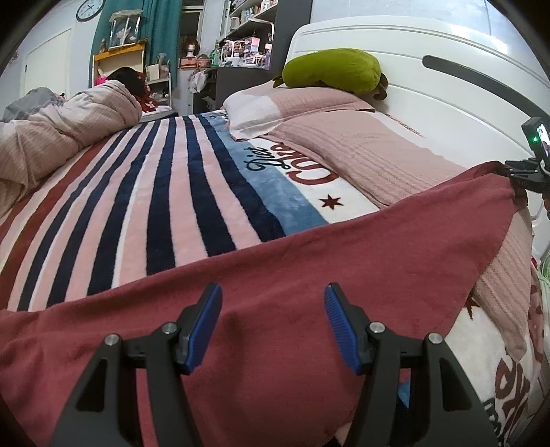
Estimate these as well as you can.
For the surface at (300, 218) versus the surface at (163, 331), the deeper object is the surface at (300, 218).
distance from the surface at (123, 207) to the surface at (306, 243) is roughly 271 millimeters
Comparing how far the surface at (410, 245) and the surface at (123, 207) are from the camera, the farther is the surface at (123, 207).
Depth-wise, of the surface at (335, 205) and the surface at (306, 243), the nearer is the surface at (306, 243).
